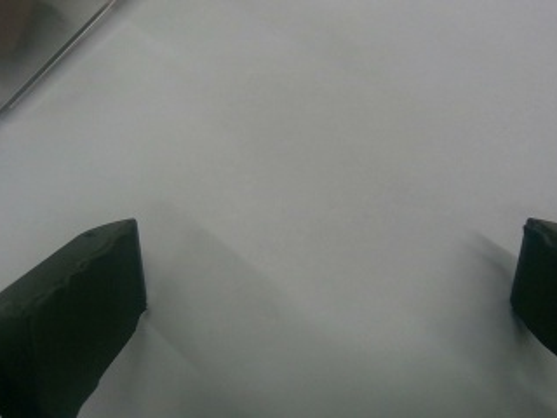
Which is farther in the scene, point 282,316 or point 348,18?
point 348,18

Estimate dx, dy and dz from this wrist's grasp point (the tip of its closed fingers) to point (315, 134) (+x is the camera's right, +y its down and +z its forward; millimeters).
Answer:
(-2, -29, 1)

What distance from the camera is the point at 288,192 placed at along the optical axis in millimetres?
108

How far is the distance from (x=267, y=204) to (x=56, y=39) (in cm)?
9.5

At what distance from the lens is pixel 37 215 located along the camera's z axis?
111mm

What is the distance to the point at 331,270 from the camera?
100mm

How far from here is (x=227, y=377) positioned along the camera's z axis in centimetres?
9.3

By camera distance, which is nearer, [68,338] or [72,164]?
[68,338]

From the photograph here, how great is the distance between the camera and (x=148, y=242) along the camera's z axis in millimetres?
106

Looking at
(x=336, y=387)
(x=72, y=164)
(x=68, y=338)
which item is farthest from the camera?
(x=72, y=164)

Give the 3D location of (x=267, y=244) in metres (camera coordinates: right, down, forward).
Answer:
(-0.003, 0.010, 0.103)

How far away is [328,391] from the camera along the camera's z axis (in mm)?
91

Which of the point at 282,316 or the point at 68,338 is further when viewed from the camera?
the point at 282,316

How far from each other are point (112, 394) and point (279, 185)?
0.223 ft

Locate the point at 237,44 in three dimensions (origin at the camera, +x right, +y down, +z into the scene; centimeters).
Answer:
(-1.3, -5.5, 12.6)

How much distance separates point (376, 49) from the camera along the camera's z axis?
0.122 metres

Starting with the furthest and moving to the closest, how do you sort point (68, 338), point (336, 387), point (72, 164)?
point (72, 164) → point (336, 387) → point (68, 338)

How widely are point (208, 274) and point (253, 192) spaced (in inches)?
1.02

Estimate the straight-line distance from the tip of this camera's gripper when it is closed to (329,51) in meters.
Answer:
0.059

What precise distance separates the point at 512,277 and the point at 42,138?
142 millimetres

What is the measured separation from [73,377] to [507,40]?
148 millimetres

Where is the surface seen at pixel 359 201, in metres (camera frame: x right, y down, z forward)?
(0.023, -0.002, 0.106)

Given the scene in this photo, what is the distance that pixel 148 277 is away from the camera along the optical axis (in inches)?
4.04

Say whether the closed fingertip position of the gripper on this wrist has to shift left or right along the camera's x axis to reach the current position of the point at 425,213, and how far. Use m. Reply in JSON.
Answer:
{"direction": "right", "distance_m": 0.028}

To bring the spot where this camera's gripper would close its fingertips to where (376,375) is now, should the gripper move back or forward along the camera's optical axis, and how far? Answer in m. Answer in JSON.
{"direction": "back", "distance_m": 0.021}

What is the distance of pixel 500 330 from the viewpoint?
0.093m
